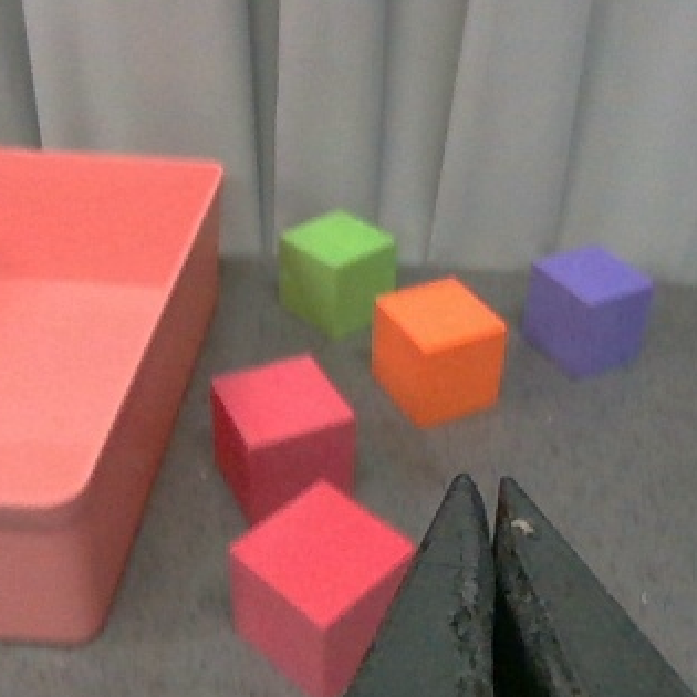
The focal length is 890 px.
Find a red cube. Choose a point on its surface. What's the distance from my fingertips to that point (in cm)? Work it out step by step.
Where the fingertips would meet: pixel (480, 496), depth ≈ 10.2 cm
Red cube: pixel (319, 585), depth ≈ 36.6 cm
Forward = object depth - fingertip depth = 36.6 - 10.2 = 26.4 cm
Right of the fingertips ≈ -4.0 cm
Down from the fingertips ≈ 8.5 cm
Straight-line distance = sqrt(forward^2 + right^2 + down^2) = sqrt(26.4^2 + (-4.0)^2 + 8.5^2) = 28.0 cm
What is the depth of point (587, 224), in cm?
70.7
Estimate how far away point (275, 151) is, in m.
0.658
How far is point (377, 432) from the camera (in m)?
0.540
